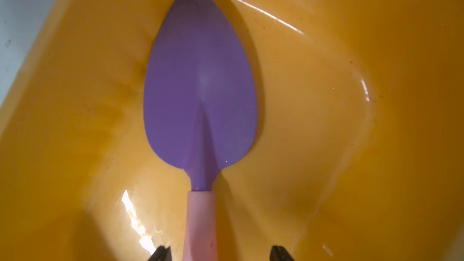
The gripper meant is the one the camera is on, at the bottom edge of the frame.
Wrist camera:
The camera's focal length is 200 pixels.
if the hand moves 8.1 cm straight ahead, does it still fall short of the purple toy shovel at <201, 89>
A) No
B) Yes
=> A
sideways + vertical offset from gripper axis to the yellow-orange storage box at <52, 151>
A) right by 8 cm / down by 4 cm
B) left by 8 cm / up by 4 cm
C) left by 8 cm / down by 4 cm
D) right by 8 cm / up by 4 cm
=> B
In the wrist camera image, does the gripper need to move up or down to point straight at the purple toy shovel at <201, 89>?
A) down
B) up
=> B
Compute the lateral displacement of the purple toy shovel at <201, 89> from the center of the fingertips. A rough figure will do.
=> left by 1 cm
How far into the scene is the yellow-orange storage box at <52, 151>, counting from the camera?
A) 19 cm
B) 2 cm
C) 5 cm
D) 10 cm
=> D
